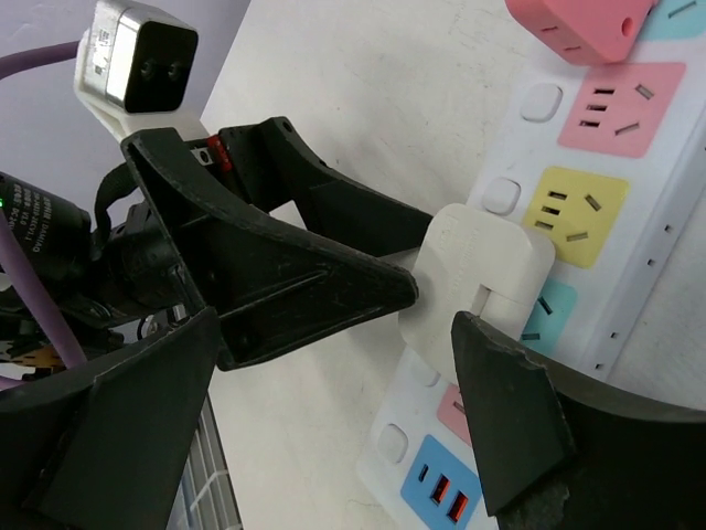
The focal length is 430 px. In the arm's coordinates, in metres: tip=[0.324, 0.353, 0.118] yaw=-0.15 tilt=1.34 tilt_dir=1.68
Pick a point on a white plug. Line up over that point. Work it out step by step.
White plug: at (483, 265)
Spot straight below the gripper: (425, 337)
Error right in the image: about 0.033 m
Error up in the image: about 0.022 m
Image right, in the arm's axes = (cos(yaw), sin(yaw)) = (cos(-0.15), sin(-0.15)) = (0.989, -0.149)
Image up, in the arm's axes = (-sin(yaw), cos(yaw)) = (0.149, 0.989)
Move = error right * image right + error up * image up = 0.033 * (0.989, -0.149) + 0.022 * (0.149, 0.989) = (0.036, 0.017) m
Target = tip + move = (0.324, 0.353) + (0.036, 0.017) = (0.360, 0.370) m
Length of the move = sqrt(0.036^2 + 0.017^2) = 0.040 m
Lined up to begin with (within 0.02 m)? 0.040 >= 0.02, so no
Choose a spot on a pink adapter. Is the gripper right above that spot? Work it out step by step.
Pink adapter: at (589, 32)
Spot straight below the gripper: (425, 337)
Error right in the image: about 0.085 m
Error up in the image: about 0.090 m
Image right, in the arm's axes = (cos(yaw), sin(yaw)) = (cos(-0.15), sin(-0.15)) = (0.989, -0.149)
Image up, in the arm's axes = (-sin(yaw), cos(yaw)) = (0.149, 0.989)
Move = error right * image right + error up * image up = 0.085 * (0.989, -0.149) + 0.090 * (0.149, 0.989) = (0.097, 0.076) m
Target = tip + move = (0.324, 0.353) + (0.097, 0.076) = (0.421, 0.429) m
Length of the move = sqrt(0.097^2 + 0.076^2) = 0.123 m
Lined up (within 0.02 m)? 0.123 >= 0.02, so no
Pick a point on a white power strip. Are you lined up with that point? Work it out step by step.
White power strip: at (597, 159)
Spot straight below the gripper: (425, 337)
Error right in the image: about 0.072 m
Error up in the image: about 0.059 m
Image right, in the arm's axes = (cos(yaw), sin(yaw)) = (cos(-0.15), sin(-0.15)) = (0.989, -0.149)
Image up, in the arm's axes = (-sin(yaw), cos(yaw)) = (0.149, 0.989)
Move = error right * image right + error up * image up = 0.072 * (0.989, -0.149) + 0.059 * (0.149, 0.989) = (0.080, 0.048) m
Target = tip + move = (0.324, 0.353) + (0.080, 0.048) = (0.404, 0.401) m
Length of the move = sqrt(0.080^2 + 0.048^2) = 0.093 m
Lined up (within 0.02 m)? 0.093 >= 0.02, so no
